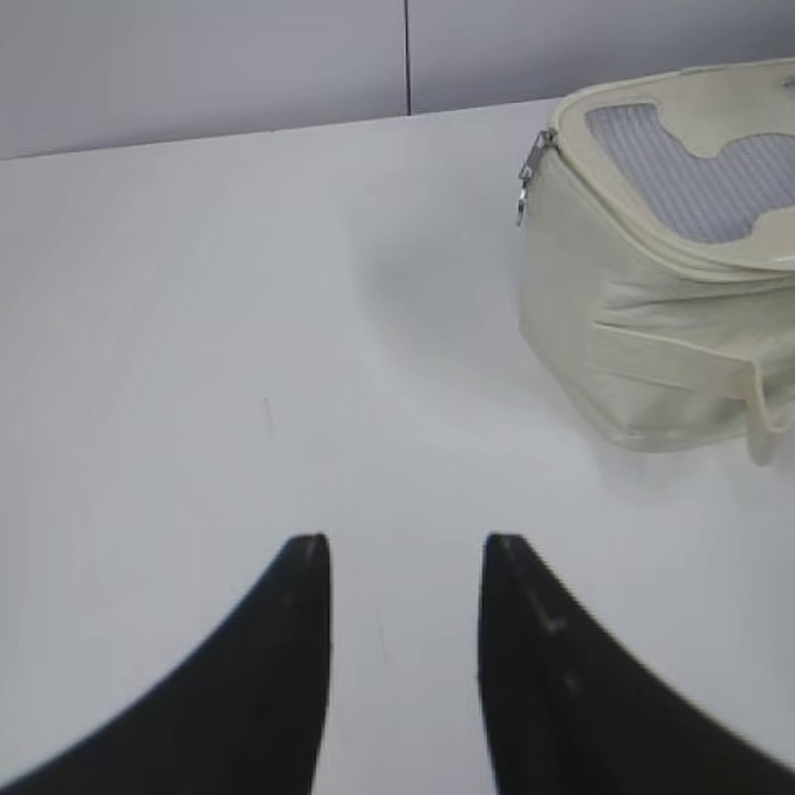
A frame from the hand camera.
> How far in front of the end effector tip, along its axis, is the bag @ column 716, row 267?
It's 24.2 centimeters.
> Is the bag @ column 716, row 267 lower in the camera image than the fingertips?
No.
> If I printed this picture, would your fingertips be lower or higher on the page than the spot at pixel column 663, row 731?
The fingertips are higher in the picture.
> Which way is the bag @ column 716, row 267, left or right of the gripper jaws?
Easy: right.
